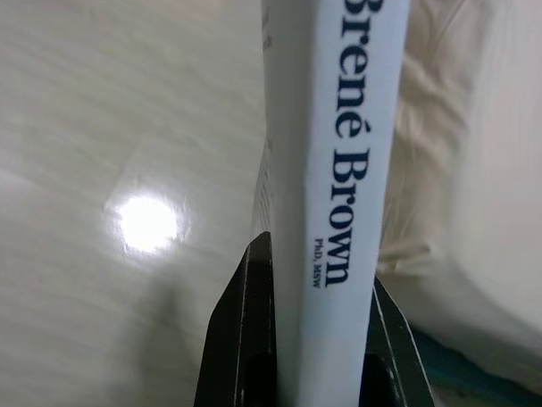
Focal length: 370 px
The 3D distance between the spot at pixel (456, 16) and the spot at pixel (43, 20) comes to 0.853 m.
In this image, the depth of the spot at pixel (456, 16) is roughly 0.459 m.
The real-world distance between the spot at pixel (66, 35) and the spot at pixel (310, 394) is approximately 0.974 m.
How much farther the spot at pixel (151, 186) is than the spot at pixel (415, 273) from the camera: 0.335 m.
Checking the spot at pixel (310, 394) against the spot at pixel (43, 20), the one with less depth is the spot at pixel (310, 394).
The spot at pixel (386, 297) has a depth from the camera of 0.075 m.
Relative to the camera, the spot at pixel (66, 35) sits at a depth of 0.811 m.
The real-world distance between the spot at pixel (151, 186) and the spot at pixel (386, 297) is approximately 0.681 m.
